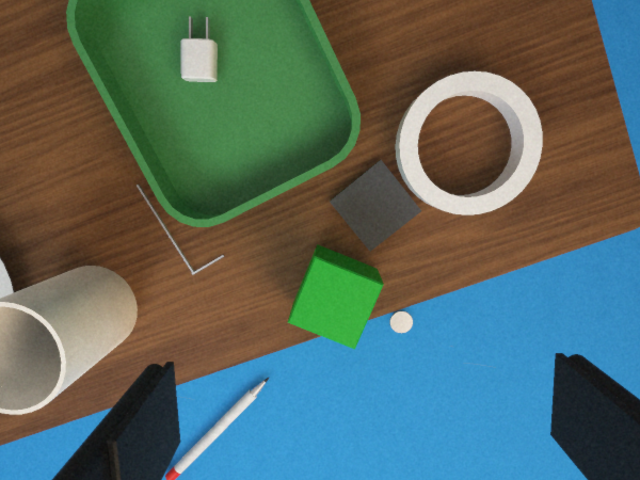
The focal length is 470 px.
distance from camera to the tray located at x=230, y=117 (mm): 363
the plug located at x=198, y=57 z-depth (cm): 34.0
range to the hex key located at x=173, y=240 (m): 0.380
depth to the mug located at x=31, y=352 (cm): 35.2
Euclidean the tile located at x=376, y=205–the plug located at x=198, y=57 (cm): 17.1
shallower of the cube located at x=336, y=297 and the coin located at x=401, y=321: cube
